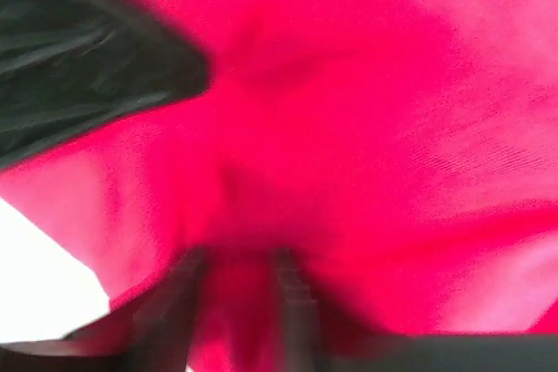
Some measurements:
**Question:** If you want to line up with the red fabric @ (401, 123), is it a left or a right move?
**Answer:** Confirmed: right.

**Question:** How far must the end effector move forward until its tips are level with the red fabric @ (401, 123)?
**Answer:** About 9 millimeters along the axis.

